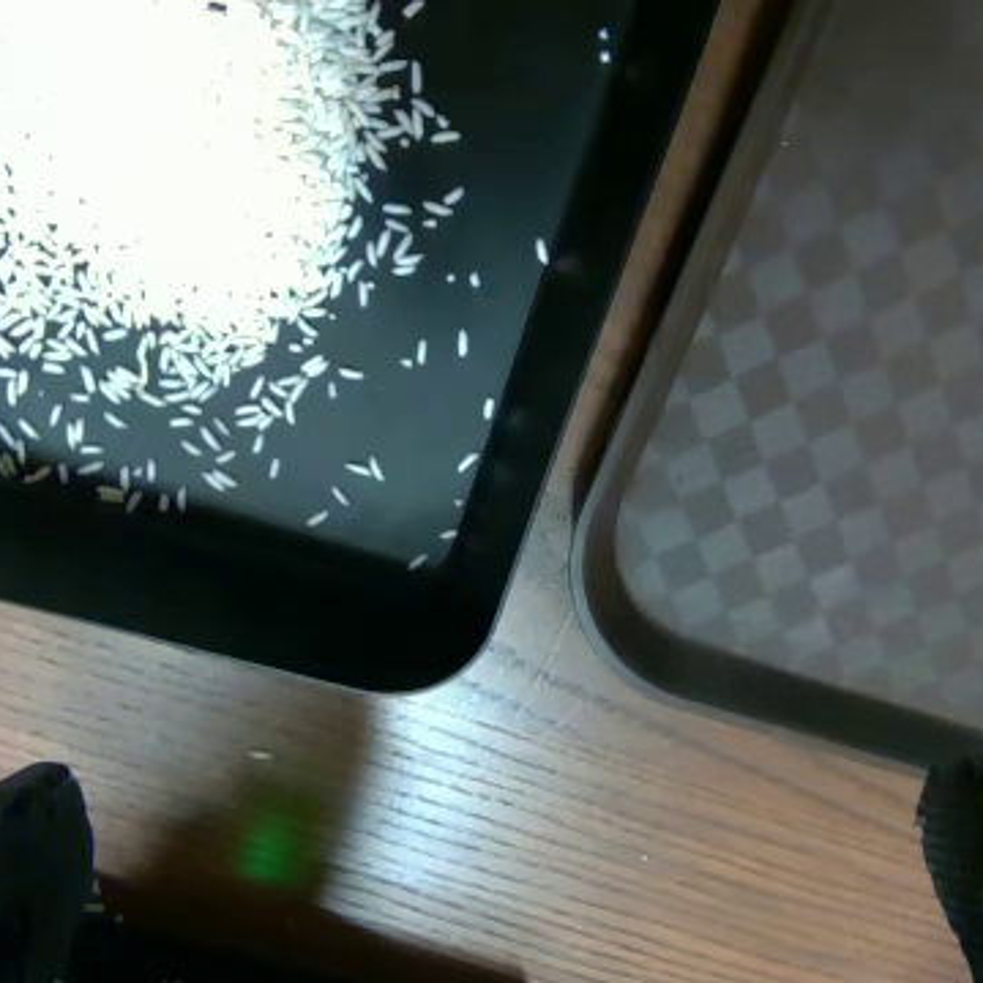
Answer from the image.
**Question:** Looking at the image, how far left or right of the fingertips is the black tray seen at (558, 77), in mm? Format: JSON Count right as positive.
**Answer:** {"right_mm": 14}

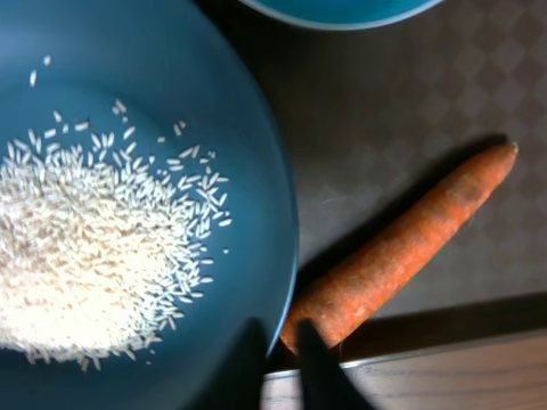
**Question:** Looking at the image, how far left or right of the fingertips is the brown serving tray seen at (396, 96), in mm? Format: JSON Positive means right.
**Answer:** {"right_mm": 54}

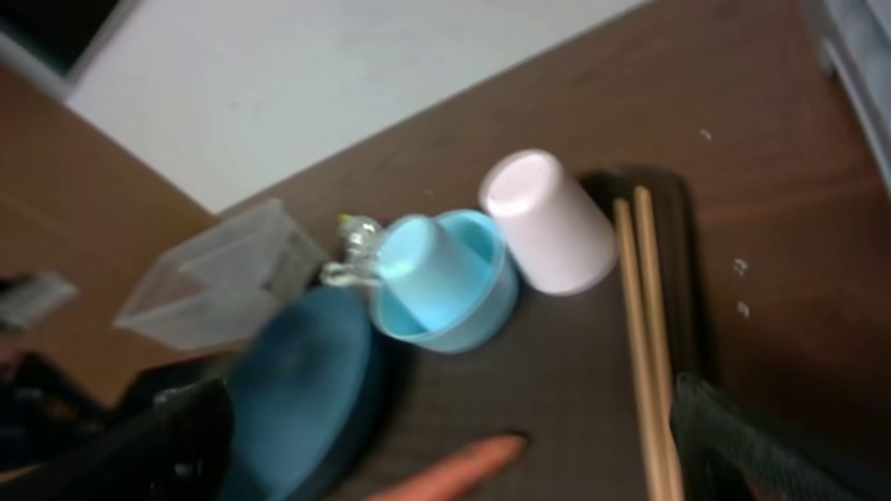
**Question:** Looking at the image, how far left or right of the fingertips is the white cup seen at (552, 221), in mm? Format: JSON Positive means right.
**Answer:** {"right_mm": 69}

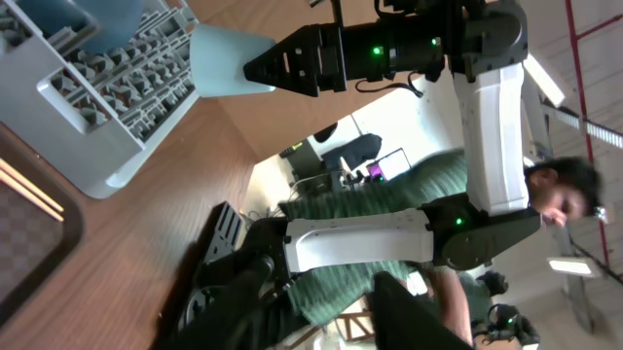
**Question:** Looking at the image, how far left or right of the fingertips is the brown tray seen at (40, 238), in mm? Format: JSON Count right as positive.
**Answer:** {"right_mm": -270}

